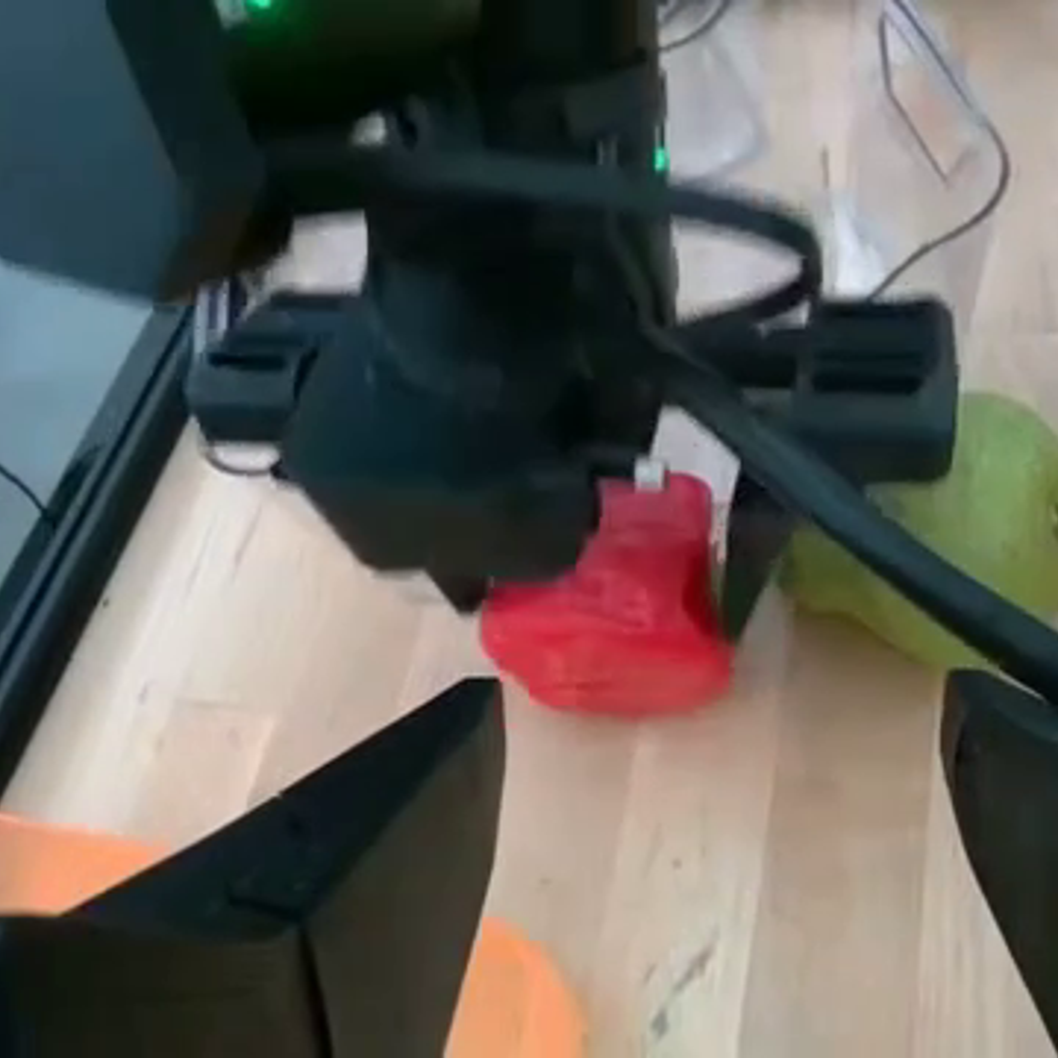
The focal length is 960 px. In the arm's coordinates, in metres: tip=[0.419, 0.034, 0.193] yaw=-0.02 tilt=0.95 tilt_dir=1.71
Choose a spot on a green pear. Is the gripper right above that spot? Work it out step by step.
Green pear: pixel (950, 527)
Going straight down, the gripper lands at: (823, 979)
Offset right in the picture ≈ 0.050 m
Offset up in the picture ≈ 0.103 m
Picture right, in the arm's axes = (cos(yaw), sin(yaw)) = (cos(-0.02), sin(-0.02)) = (1.000, -0.020)
Picture up, in the arm's axes = (-sin(yaw), cos(yaw)) = (0.020, 1.000)
Move = offset right × picture right + offset up × picture up = 0.050 × (1.000, -0.020) + 0.103 × (0.020, 1.000) = (0.052, 0.102) m
Target = tip + move = (0.419, 0.034) + (0.052, 0.102) = (0.471, 0.136) m
Distance to move = √(0.052² + 0.102²) = 0.114 m
Lined up (within 0.02 m)? 0.114 ≥ 0.02, so no
